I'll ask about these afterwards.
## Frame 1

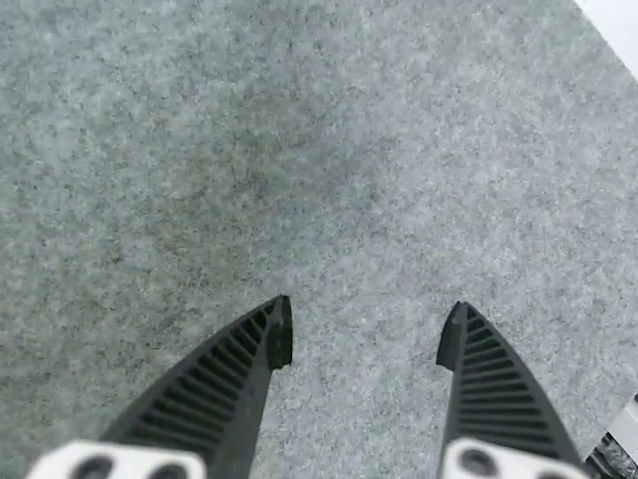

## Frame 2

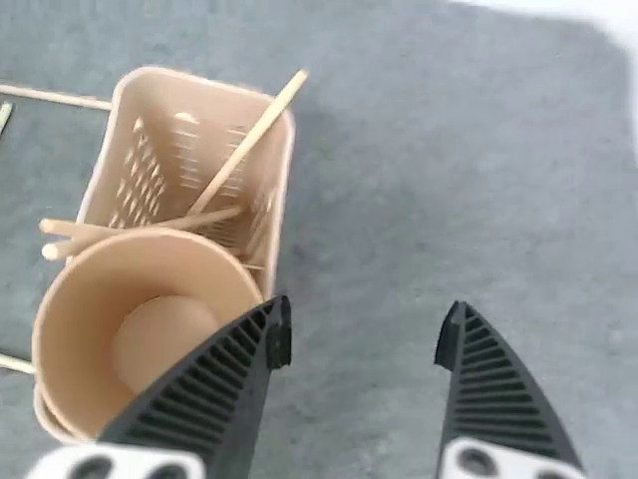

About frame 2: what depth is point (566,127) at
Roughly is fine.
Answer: About 440 mm.
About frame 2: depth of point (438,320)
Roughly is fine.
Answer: Roughly 368 mm from the viewpoint.
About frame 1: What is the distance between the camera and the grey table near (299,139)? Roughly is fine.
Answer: 230 mm, roughly.
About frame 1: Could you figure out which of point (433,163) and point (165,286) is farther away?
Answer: That would be point (433,163).
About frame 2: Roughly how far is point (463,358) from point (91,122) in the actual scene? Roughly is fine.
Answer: It's about 350 mm.
